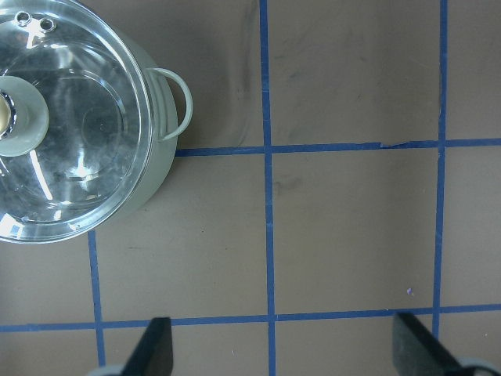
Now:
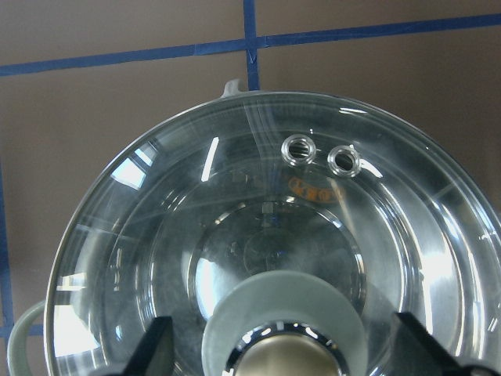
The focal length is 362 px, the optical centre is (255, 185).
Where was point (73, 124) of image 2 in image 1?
out of view
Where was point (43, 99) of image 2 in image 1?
out of view
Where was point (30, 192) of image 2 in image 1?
out of view
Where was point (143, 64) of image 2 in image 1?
out of view
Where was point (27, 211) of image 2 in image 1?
out of view
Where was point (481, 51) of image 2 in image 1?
out of view
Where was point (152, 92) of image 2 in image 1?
out of view
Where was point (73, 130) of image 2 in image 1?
out of view
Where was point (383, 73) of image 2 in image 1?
out of view
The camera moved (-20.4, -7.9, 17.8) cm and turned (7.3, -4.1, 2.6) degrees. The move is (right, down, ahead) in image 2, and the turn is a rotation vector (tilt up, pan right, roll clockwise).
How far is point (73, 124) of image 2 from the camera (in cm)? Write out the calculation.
Match in image 1: out of view, so can't triangulate
Depth by eye ≈ 32.2 cm
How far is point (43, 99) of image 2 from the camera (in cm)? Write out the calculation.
Match in image 1: out of view, so can't triangulate
Depth by eye ≈ 32.3 cm
